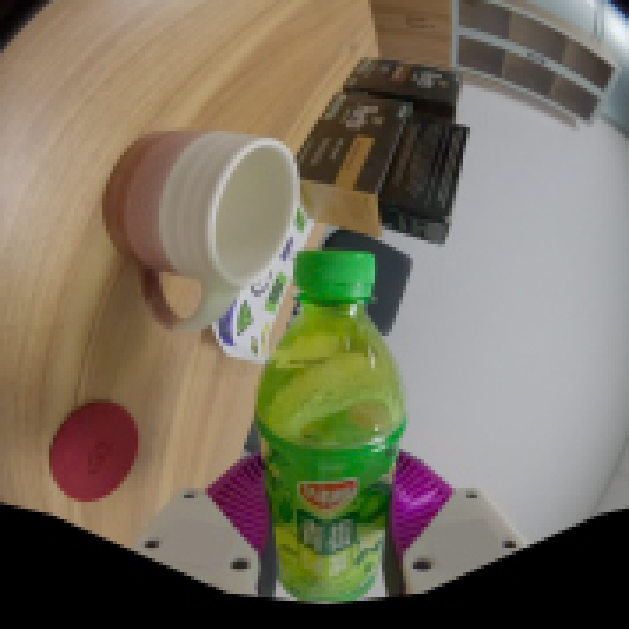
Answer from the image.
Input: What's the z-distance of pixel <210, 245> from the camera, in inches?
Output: 4.5 inches
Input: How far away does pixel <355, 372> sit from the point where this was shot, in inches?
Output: 3.6 inches
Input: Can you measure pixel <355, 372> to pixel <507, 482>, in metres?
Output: 1.595 metres
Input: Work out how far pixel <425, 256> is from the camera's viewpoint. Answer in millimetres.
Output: 1406 millimetres
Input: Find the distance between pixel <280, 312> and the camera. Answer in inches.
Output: 15.7 inches
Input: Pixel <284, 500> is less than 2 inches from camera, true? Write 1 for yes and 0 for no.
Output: 0
